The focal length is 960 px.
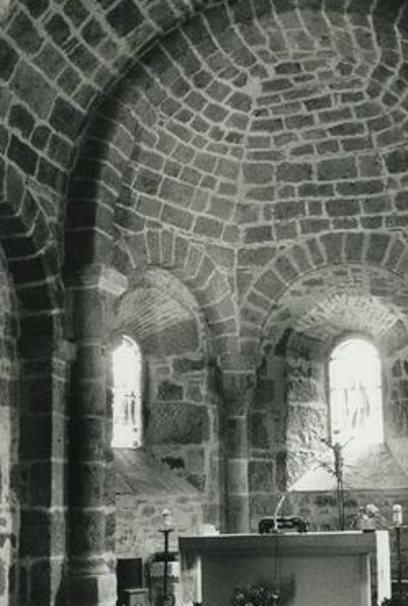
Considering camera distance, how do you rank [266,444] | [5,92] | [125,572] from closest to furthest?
[5,92] → [125,572] → [266,444]

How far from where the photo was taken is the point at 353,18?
30.4ft

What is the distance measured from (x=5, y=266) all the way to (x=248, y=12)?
335cm

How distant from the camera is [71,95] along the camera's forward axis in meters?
9.15

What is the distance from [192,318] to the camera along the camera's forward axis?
11.9m

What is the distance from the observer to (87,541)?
896 cm

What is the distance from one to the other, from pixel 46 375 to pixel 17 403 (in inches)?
15.9

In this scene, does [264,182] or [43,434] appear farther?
[264,182]

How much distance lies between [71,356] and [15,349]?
0.53 m

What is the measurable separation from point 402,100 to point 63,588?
636 cm

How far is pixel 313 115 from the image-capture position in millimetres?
11489

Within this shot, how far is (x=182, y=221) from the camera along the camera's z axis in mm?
11393

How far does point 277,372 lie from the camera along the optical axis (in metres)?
12.4

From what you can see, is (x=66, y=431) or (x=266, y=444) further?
(x=266, y=444)

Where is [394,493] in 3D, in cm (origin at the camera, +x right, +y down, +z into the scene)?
(232, 233, 1153)

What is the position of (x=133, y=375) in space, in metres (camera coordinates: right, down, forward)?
(-0.87, 0.90, 11.87)

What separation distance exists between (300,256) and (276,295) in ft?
1.86

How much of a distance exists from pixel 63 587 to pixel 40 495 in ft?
2.94

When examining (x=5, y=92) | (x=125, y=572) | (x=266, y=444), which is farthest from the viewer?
(x=266, y=444)

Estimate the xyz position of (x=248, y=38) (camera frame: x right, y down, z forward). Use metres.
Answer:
(0.45, -2.65, 9.93)

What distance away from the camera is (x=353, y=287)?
39.8 feet

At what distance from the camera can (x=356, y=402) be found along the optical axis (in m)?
12.6

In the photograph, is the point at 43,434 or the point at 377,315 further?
the point at 377,315
